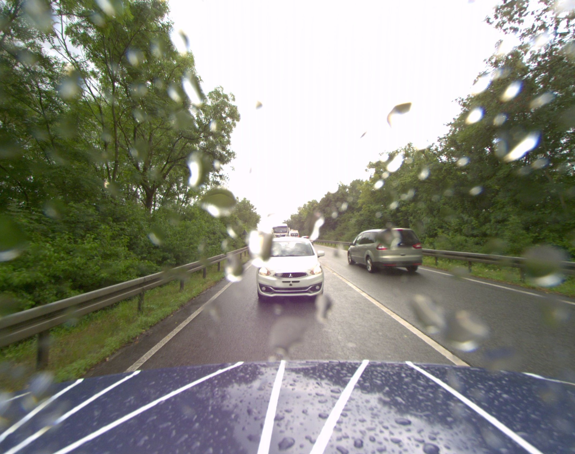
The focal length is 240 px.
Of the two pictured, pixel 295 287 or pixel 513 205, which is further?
pixel 513 205

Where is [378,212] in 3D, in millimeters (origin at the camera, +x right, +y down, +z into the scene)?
(9889, -1519, 26796)

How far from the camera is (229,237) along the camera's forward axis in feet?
77.5

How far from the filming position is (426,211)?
17598 mm

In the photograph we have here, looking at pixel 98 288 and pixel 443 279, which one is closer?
pixel 98 288

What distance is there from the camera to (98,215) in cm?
853

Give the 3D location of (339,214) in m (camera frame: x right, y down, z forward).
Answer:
(9.45, -2.28, 44.71)

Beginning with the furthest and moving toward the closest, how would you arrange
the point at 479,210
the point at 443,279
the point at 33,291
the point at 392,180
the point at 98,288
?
the point at 392,180 → the point at 479,210 → the point at 443,279 → the point at 98,288 → the point at 33,291

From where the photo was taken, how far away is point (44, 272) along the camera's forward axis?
424cm

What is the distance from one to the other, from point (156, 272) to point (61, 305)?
323 cm

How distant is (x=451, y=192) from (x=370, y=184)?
33.6 ft

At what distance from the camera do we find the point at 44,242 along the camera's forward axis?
604cm

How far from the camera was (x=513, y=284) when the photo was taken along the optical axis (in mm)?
6994

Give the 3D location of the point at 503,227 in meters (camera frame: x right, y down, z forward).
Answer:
(9.70, 0.03, 11.11)

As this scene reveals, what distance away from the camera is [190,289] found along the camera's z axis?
7.52 meters

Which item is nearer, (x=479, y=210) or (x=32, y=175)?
(x=32, y=175)

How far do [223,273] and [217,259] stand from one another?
88cm

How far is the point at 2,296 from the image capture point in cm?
333

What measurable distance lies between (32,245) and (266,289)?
522 cm

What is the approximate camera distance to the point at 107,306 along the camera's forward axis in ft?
12.6

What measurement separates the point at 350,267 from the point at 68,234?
1066cm

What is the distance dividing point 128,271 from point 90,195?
17.0 feet

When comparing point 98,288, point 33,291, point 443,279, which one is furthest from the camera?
point 443,279
